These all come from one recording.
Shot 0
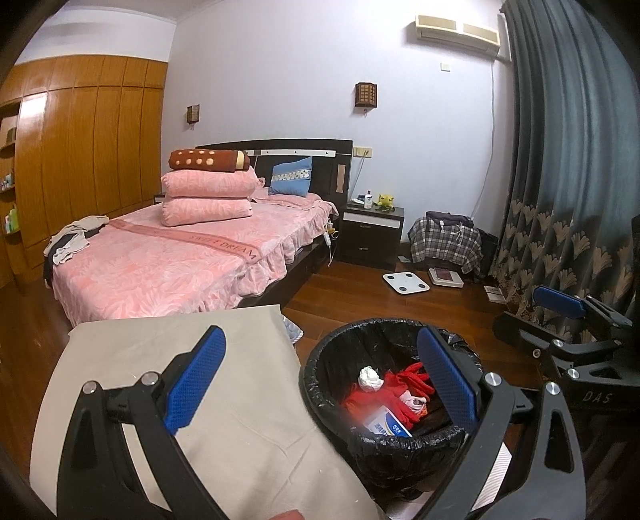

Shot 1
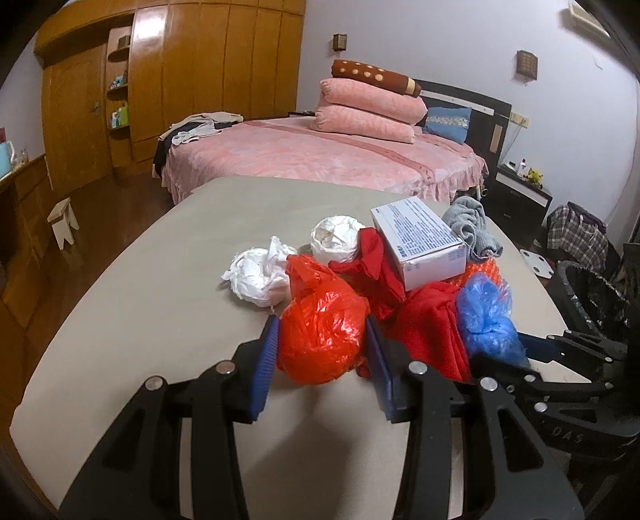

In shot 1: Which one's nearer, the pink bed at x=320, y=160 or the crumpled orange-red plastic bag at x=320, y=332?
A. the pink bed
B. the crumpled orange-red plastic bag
B. the crumpled orange-red plastic bag
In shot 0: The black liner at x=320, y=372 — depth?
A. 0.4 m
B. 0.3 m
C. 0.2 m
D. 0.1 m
A. 0.4 m
